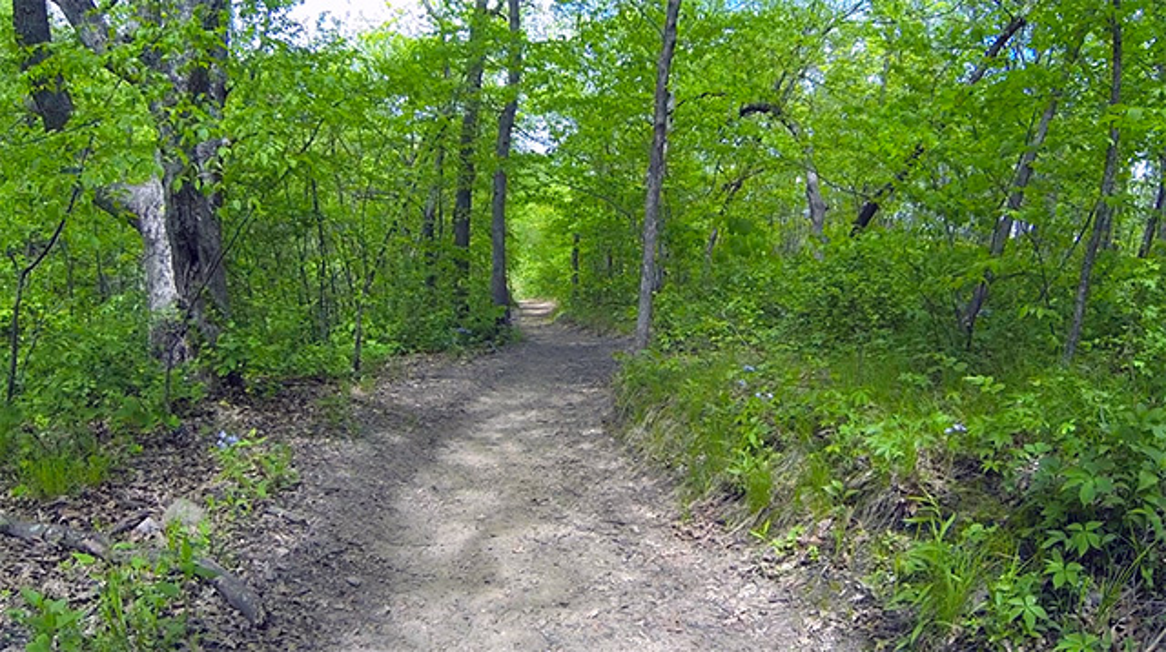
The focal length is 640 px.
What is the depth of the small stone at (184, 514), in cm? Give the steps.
Edges: (161, 515), (207, 515)
Physical size: about 30.1 cm
Size in pixels = 207 - 161 = 46 px
Depth = focal length * physical size / size in pixels = 640 * 30.1 / 46 = 418.8 cm
